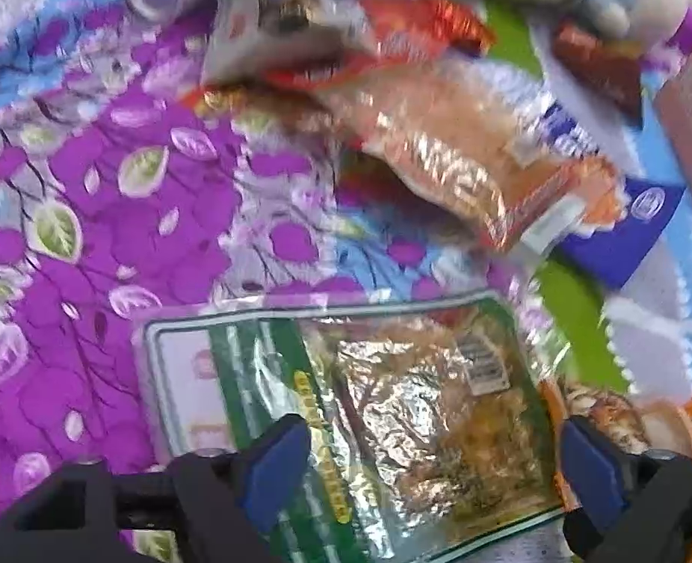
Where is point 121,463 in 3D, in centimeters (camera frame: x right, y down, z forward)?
(-7.5, 5.8, 16.5)

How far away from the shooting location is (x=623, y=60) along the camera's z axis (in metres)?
0.338

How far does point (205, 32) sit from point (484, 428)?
26.7 cm

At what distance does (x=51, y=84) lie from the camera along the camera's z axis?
0.252 m

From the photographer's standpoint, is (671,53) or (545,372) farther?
(671,53)

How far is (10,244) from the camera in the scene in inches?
7.82

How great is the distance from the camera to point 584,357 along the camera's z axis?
0.759 feet

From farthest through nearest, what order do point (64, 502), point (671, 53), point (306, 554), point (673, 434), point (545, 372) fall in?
point (671, 53) → point (545, 372) → point (673, 434) → point (306, 554) → point (64, 502)

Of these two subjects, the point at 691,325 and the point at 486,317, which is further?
the point at 691,325

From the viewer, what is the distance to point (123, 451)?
0.552ft

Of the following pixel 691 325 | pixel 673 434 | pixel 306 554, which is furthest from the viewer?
pixel 691 325

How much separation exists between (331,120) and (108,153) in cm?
10.4

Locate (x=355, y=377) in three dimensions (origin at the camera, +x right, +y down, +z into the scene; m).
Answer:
(0.003, 0.032, 0.189)

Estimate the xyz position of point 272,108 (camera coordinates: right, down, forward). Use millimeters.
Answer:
(-40, -88, 279)

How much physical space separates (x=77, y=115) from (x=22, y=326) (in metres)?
0.110

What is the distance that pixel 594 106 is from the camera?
36.8 cm

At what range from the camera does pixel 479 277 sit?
0.238 metres

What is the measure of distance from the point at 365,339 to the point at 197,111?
147mm

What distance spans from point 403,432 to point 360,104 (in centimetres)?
15.3

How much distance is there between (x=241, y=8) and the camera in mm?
283

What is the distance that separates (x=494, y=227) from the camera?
23.6 cm

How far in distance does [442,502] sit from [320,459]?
4.4cm

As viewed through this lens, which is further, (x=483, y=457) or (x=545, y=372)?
(x=545, y=372)
